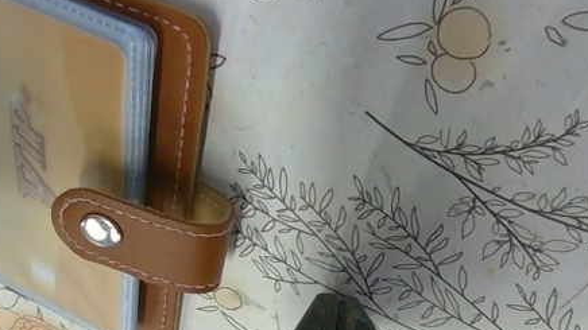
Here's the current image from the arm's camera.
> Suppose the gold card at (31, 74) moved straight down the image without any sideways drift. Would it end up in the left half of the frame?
Yes.
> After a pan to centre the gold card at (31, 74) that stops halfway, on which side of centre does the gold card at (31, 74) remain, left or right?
Left.
